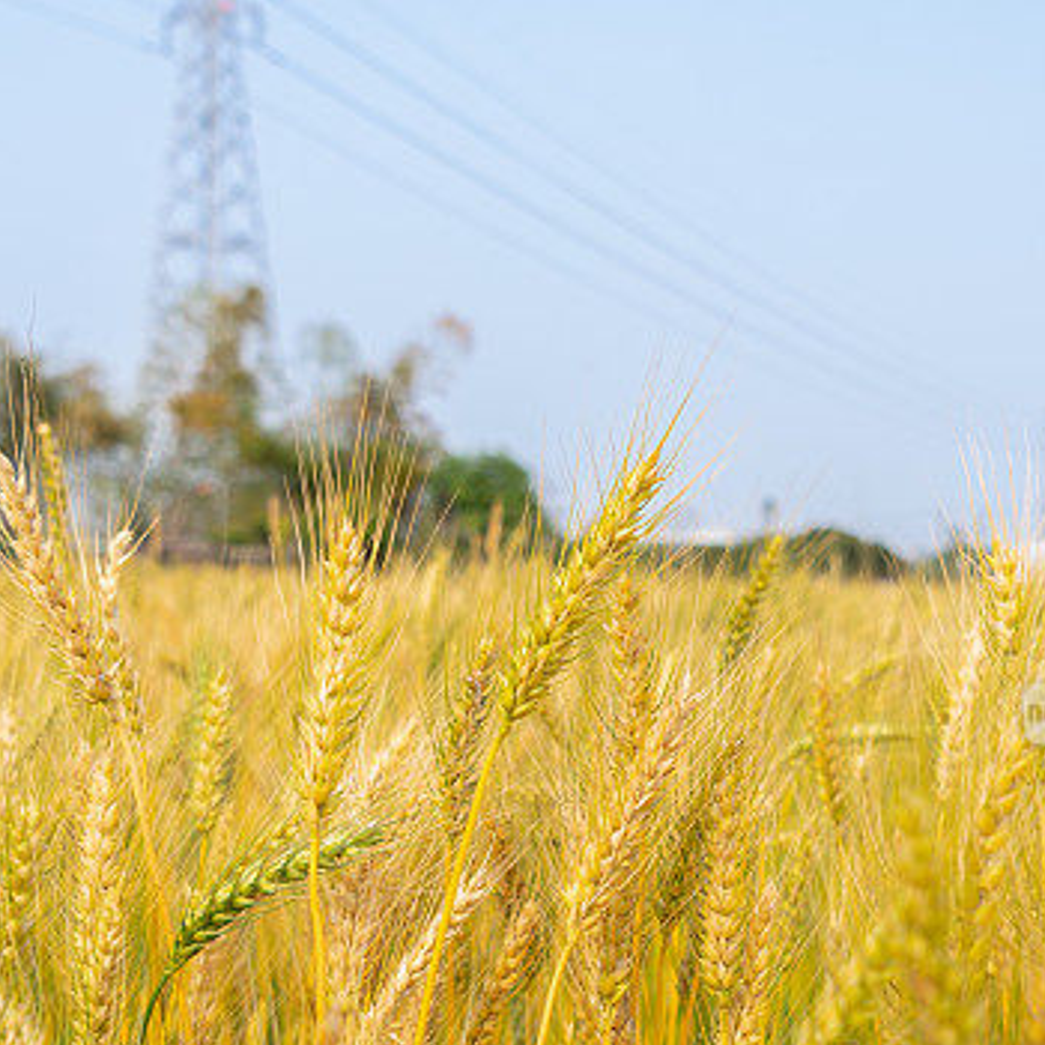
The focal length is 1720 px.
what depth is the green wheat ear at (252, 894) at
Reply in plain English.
Somewhere near 0.500 m.
